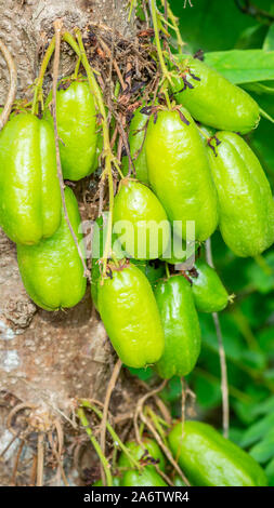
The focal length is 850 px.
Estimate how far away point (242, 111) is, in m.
0.456
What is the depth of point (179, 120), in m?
0.423
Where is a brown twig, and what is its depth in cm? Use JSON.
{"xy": [56, 138], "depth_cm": 41.3}
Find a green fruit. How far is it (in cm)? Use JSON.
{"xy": [181, 173], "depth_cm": 42.3}
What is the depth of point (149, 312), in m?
0.429
